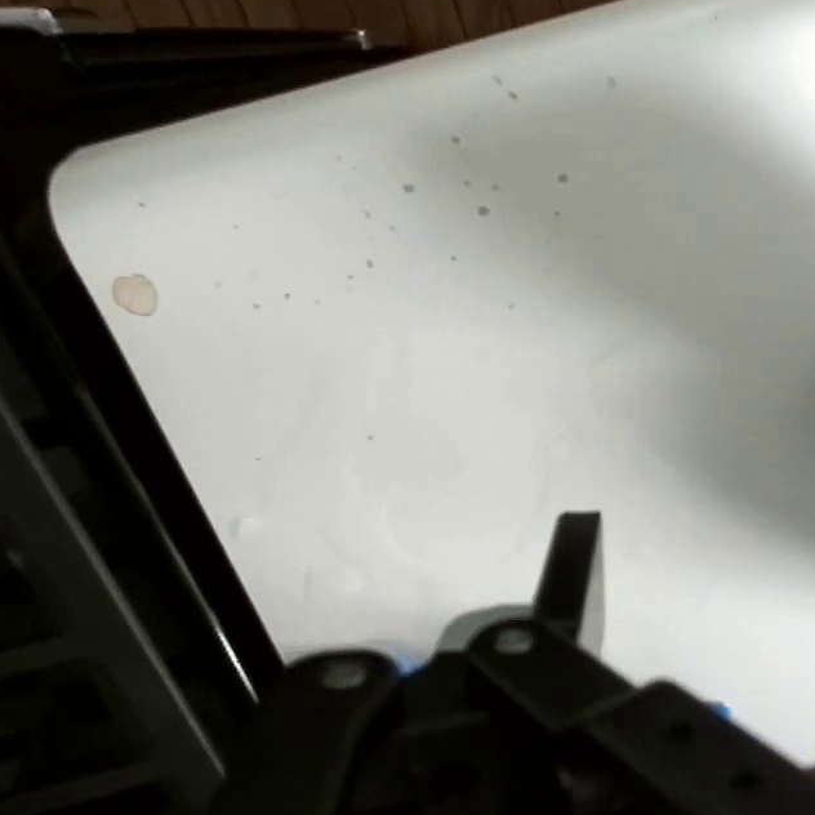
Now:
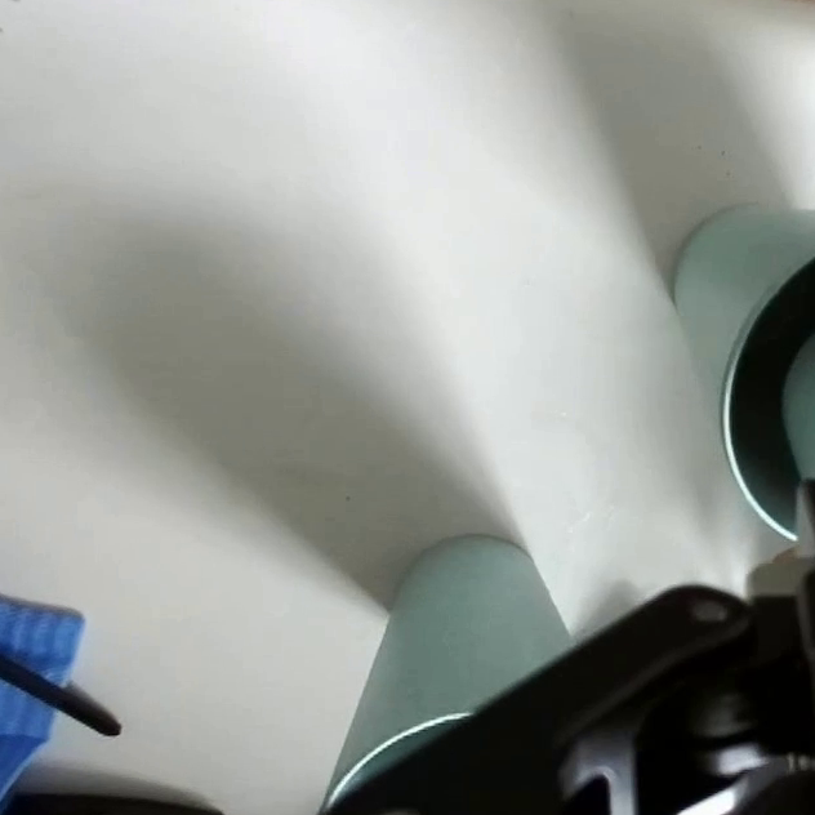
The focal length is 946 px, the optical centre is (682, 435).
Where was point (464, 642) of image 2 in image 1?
out of view
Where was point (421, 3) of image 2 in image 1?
out of view
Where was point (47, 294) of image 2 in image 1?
[641, 433]
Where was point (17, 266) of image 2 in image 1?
[613, 417]
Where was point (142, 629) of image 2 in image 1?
[776, 702]
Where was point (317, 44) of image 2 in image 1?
out of view
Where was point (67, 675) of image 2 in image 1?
hidden
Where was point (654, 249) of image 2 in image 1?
out of view
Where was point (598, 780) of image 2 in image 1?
on the gripper
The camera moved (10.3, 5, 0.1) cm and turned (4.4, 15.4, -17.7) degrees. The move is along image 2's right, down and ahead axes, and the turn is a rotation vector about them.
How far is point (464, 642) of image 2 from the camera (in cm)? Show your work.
Same point in image 1: out of view, so can't triangulate
Depth by eye ≈ 27.9 cm
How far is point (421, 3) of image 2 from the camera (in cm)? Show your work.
Same point in image 1: out of view, so can't triangulate
Depth by eye ≈ 29.4 cm
